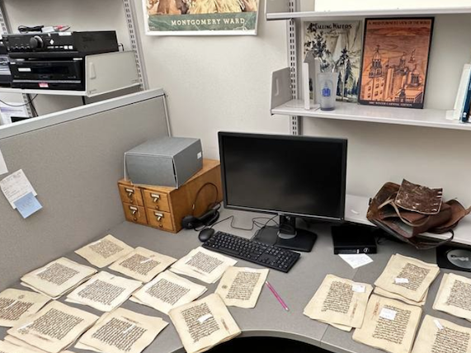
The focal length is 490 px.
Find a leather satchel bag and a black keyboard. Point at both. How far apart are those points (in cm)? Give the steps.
Leather satchel bag: at (417, 213), depth: about 180.7 cm
Black keyboard: at (252, 251), depth: about 194.1 cm
Gap in the image plane: about 63.9 cm
Depth gap = 194.1 - 180.7 = 13.4 cm
Total distance = sqrt(gap in the image plane^2 + depth gap^2) = sqrt(63.9^2 + 13.4^2) = 65.3 cm
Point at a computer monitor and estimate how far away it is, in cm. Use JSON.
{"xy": [284, 181], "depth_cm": 192.0}
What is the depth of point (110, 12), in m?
2.308
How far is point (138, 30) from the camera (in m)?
2.287
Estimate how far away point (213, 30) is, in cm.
211.7
